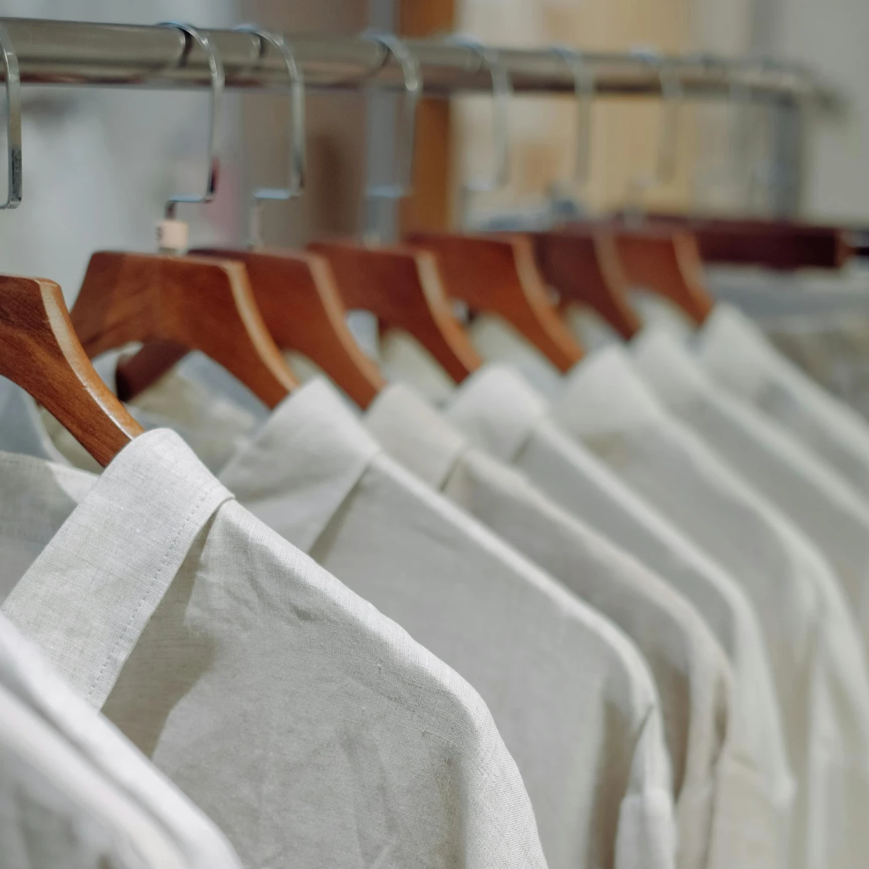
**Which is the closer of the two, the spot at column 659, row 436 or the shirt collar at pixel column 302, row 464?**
the shirt collar at pixel column 302, row 464

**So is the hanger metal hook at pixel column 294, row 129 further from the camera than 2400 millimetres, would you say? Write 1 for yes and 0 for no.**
0

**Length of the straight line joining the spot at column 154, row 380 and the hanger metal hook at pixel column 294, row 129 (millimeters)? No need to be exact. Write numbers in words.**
one hundred eighty millimetres

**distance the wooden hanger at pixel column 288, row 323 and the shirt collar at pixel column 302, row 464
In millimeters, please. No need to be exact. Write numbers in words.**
one hundred thirty-two millimetres

